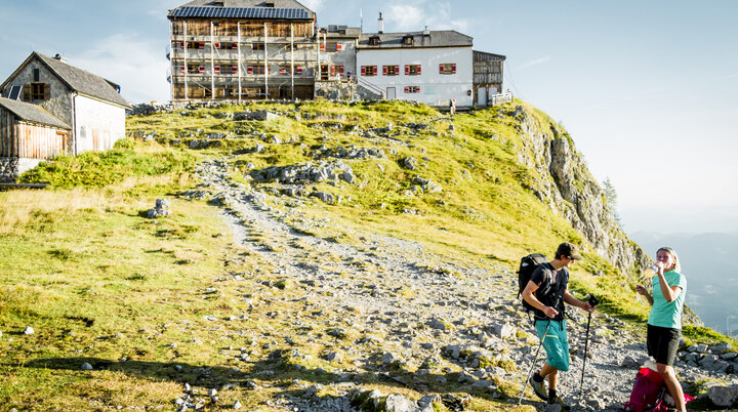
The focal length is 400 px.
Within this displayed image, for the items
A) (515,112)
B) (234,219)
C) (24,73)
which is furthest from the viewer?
(515,112)

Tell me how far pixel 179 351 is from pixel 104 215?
54.3 feet

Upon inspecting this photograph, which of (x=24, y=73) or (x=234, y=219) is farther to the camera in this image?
(x=24, y=73)

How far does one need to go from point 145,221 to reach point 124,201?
5416 mm

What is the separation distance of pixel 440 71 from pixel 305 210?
159ft

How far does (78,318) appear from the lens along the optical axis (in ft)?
32.1

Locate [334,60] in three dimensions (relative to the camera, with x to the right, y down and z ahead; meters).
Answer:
(-5.74, -24.25, 66.62)

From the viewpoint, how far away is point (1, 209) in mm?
20406

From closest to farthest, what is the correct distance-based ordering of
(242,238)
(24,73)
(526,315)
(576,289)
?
(526,315) < (576,289) < (242,238) < (24,73)

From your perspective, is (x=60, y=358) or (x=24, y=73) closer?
(x=60, y=358)

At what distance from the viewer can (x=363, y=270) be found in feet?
54.3

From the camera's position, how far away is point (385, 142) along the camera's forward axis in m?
44.0

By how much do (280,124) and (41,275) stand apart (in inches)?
1501

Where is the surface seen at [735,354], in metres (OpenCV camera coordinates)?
(8.50, 3.44, 9.24)

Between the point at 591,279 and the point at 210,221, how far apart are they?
20325 millimetres

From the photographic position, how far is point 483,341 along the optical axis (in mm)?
9789

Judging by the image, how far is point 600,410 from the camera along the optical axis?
724cm

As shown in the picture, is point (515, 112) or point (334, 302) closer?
point (334, 302)

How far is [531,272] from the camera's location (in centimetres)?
748

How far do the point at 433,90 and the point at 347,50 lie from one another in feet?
51.6

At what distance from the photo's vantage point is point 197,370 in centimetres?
766

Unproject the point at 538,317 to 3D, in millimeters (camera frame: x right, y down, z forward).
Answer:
(3185, 2088, 7480)

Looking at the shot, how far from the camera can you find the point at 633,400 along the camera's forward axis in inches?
268
